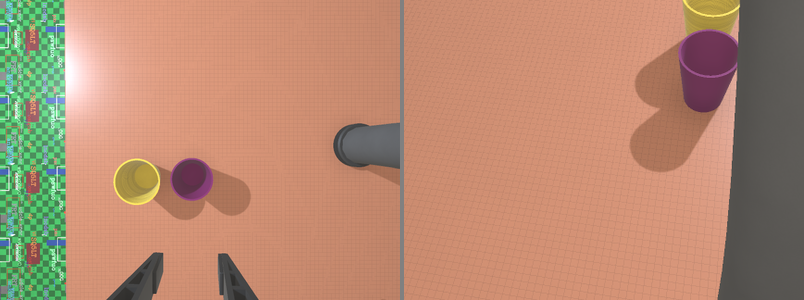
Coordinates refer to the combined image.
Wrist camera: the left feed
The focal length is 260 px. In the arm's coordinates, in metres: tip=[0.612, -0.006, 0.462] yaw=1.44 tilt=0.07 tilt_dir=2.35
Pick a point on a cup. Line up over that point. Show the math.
Cup: pixel (192, 179)
Going straight down, the gripper lands at: (194, 184)
Error right in the image ≈ -0.005 m
Error up in the image ≈ 0.012 m
Image right, in the arm's axes = (cos(yaw), sin(yaw)) = (cos(1.44), sin(1.44)) = (0.130, 0.991)
Image up, in the arm's axes = (-sin(yaw), cos(yaw)) = (-0.991, 0.130)
Move = error right × image right + error up × image up = -0.005 × (0.130, 0.991) + 0.012 × (-0.991, 0.130) = (-0.013, -0.003) m
Target = tip + move = (0.612, -0.006) + (-0.013, -0.003) = (0.599, -0.009) m
Distance to move = √((-0.013)² + (-0.003)²) = 0.013 m
Already lined up (within 0.02 m)? 0.013 < 0.02, so yes
